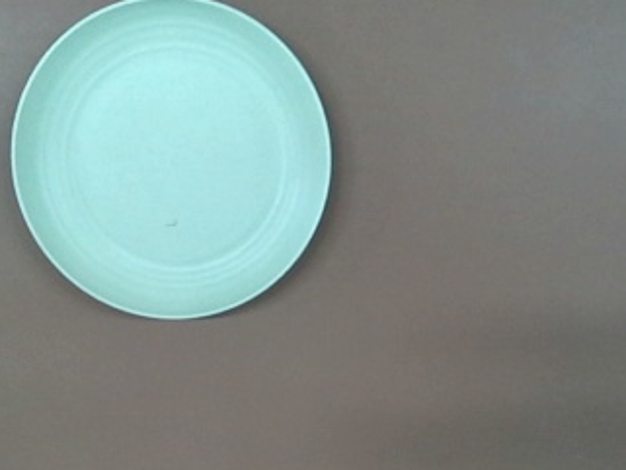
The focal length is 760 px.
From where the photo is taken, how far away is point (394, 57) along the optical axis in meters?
0.562

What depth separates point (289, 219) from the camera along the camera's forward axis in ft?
1.817

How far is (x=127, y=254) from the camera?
558 mm

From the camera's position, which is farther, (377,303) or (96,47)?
(377,303)

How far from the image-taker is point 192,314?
1.811ft

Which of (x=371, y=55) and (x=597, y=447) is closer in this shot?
(x=371, y=55)

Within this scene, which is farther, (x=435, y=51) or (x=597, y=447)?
(x=597, y=447)

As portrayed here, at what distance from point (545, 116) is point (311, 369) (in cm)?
25.5

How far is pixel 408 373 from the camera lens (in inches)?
23.04

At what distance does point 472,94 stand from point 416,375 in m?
0.214

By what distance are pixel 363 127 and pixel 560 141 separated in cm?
14.5

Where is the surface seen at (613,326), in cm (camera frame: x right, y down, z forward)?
(22.9, 7.1, 59.0)

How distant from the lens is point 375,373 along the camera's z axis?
584 millimetres

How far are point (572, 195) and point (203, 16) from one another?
0.298m

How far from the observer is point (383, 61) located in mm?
561

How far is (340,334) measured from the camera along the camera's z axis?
58.0 centimetres

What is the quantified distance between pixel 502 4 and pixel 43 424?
0.467 meters

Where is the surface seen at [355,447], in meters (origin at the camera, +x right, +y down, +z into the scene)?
(0.034, 0.168, 0.589)

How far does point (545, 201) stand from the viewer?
1.895 feet

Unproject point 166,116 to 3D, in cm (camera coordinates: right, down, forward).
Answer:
(-10.7, -8.6, 55.2)

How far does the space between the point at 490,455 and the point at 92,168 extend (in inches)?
14.89
